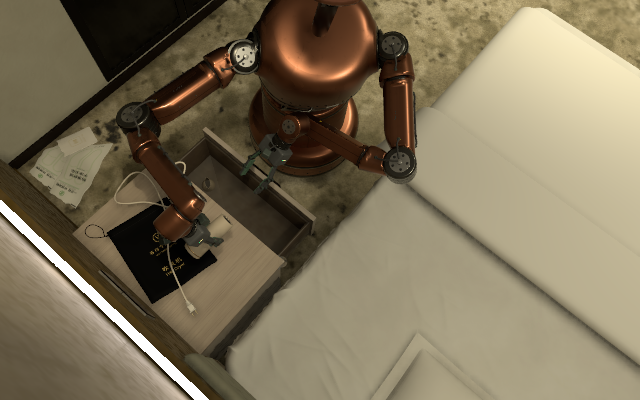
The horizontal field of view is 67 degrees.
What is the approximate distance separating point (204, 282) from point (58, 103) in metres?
1.226

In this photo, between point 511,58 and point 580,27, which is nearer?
point 511,58

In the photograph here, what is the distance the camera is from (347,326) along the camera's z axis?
155.9 cm

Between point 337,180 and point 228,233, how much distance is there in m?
0.809

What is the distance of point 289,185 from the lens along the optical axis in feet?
7.540

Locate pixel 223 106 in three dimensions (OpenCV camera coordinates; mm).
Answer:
(-488, -473, 2425)

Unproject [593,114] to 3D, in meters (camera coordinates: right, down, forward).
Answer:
(1.078, -0.337, 1.891)

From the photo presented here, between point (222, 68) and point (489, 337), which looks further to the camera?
point (489, 337)

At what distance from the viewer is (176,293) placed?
5.153 ft

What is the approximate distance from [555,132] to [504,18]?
1221 mm

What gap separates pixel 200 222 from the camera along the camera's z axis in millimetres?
1351

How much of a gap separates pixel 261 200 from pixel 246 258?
350 mm

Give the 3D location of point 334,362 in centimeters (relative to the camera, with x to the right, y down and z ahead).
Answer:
(4.6, 51.3, 151.5)

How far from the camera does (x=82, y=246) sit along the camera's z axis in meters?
1.539

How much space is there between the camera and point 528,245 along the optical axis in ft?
5.378

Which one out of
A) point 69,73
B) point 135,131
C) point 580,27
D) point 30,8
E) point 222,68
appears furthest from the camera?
point 580,27

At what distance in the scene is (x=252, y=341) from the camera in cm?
152.0

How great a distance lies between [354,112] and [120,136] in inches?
44.69

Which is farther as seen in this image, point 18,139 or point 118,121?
point 18,139

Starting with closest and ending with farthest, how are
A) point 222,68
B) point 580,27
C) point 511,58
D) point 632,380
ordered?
point 222,68 → point 632,380 → point 511,58 → point 580,27

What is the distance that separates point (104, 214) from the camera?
64.85 inches

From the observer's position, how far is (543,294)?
1645mm

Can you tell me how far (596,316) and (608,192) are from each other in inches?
19.05
